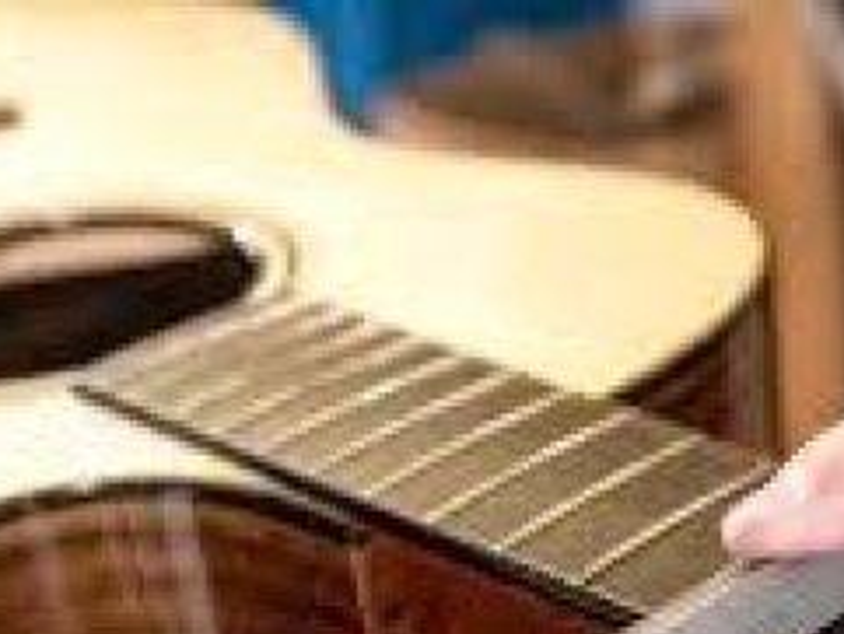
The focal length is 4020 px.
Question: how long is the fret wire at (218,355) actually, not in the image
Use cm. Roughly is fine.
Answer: about 5cm

